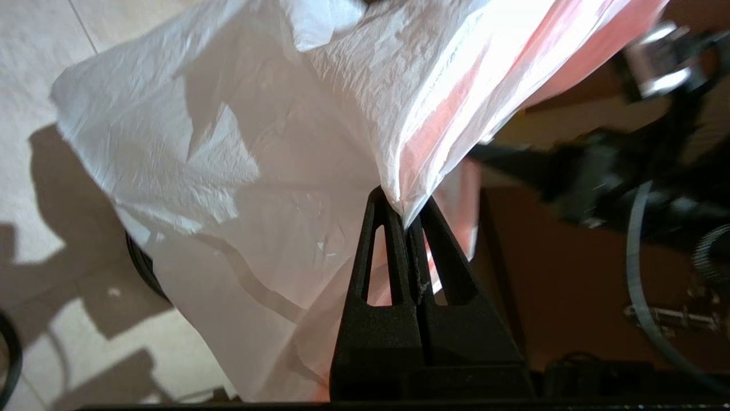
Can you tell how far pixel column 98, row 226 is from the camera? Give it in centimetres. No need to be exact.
About 64 centimetres
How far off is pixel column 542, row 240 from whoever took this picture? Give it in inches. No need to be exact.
About 45 inches
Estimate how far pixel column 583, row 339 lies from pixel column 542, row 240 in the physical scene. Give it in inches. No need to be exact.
About 13 inches
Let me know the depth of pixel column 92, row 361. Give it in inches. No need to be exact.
About 25 inches
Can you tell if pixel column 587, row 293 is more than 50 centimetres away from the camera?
Yes
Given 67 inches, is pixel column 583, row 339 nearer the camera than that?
Yes
